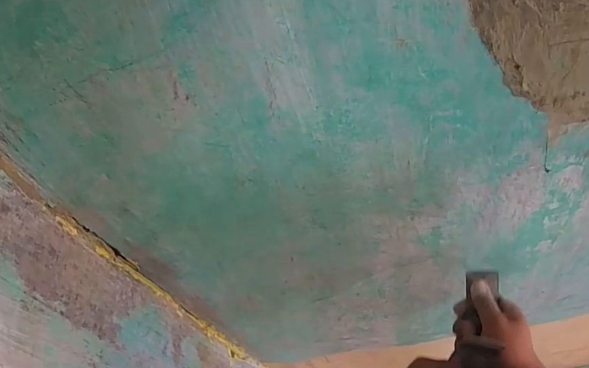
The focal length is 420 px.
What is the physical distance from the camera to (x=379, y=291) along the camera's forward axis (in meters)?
0.551

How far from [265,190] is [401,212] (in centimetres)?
13.6

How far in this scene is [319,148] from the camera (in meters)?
0.336

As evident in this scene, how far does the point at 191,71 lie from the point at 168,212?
0.566 ft

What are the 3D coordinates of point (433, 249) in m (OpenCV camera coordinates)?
(0.158, 0.073, 0.457)

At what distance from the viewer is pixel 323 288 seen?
53.8 cm

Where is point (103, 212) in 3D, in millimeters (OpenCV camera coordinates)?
(-195, 21, 394)

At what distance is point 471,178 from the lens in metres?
0.357

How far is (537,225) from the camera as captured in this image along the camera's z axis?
0.411m

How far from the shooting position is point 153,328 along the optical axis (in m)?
0.499

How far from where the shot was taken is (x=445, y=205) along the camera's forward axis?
1.288 feet

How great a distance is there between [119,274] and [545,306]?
66.0cm

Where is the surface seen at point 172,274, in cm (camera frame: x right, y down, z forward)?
(-15.2, 10.5, 49.4)

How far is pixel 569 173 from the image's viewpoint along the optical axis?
338 mm

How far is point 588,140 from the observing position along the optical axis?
29.9cm
